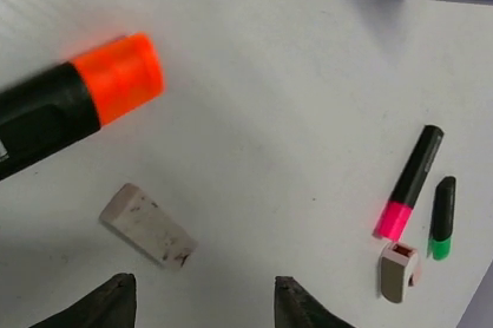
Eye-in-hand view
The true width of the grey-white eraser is 2 centimetres.
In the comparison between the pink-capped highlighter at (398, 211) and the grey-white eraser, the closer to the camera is the grey-white eraser.
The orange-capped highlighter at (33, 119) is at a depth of 16 centimetres.
